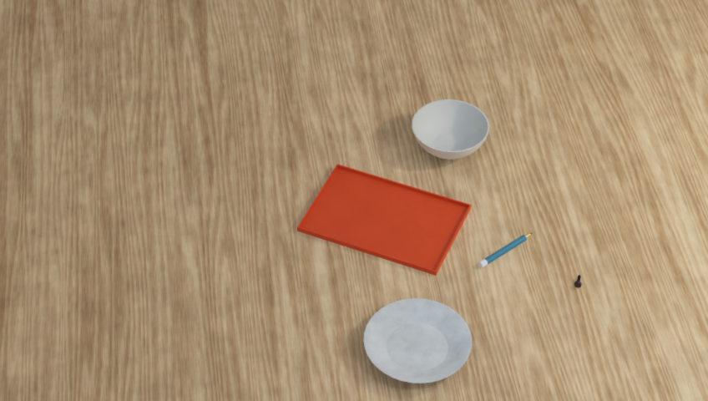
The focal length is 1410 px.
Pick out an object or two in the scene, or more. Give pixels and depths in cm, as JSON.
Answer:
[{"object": "tray", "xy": [385, 219], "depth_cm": 288.7}, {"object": "marker", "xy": [503, 250], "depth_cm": 281.6}]

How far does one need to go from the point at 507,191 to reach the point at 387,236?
285 millimetres

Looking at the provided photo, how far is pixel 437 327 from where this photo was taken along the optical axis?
2686 mm

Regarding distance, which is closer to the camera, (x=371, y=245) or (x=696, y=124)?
(x=371, y=245)

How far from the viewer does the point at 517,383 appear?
8.534ft

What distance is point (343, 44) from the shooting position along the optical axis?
328.2 centimetres

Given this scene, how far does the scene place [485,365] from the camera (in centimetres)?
262.9

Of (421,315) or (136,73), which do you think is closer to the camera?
(421,315)

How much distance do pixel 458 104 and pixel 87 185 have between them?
814mm

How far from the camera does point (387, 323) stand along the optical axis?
2684 mm

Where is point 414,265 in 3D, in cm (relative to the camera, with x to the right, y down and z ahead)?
(12.0, 12.8, 278.9)

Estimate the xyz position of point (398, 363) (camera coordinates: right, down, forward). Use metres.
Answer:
(0.083, 0.304, 2.626)

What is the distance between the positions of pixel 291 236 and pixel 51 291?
0.489 metres

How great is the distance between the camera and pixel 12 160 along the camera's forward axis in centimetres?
300.7

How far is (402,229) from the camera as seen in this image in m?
2.867

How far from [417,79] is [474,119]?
0.210 metres

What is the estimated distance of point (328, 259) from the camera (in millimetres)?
2813
